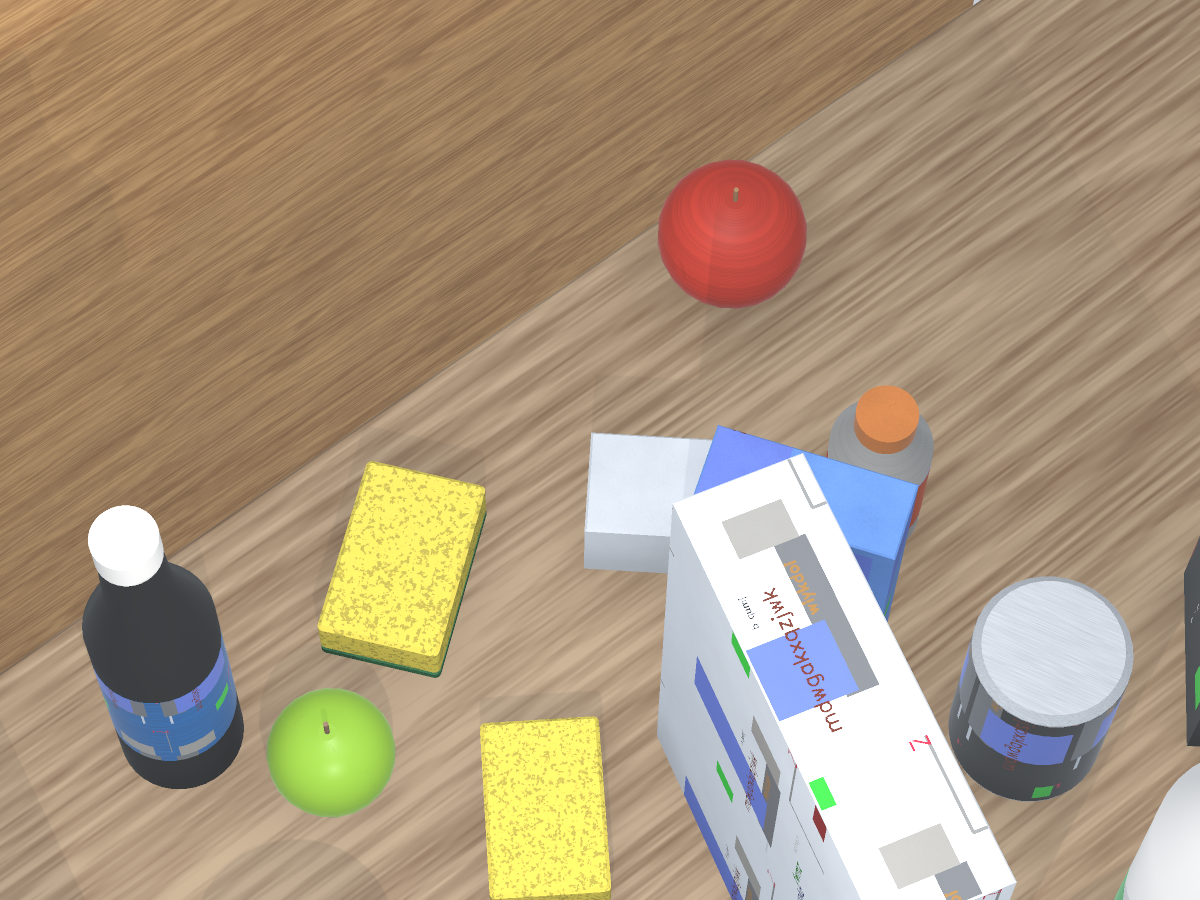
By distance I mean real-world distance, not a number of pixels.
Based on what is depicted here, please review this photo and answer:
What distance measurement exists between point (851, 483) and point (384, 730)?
0.861 ft

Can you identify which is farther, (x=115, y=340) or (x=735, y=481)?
(x=115, y=340)

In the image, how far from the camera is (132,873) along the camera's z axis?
1.559 m

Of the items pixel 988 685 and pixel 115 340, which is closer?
pixel 988 685

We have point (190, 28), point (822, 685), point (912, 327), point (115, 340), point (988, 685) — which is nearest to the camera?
point (822, 685)

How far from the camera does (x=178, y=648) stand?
56.85 inches

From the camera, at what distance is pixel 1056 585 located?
1507mm

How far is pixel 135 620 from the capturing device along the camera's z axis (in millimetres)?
1422

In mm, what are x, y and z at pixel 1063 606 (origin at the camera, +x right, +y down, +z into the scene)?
(213, 72, 1503)

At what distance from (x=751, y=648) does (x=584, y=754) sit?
0.847ft

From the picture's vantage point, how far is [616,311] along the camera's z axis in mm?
1691

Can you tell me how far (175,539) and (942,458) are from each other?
928 mm

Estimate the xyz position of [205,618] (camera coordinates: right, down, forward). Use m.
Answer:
(-0.175, 0.075, 1.456)

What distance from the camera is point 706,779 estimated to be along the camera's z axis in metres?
1.503

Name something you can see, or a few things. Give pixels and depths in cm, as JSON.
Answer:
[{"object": "can", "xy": [1039, 688], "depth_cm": 148.5}, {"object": "block", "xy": [637, 498], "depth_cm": 159.3}]

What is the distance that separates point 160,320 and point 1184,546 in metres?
0.797

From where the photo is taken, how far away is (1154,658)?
5.284ft

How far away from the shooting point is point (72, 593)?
239.5cm
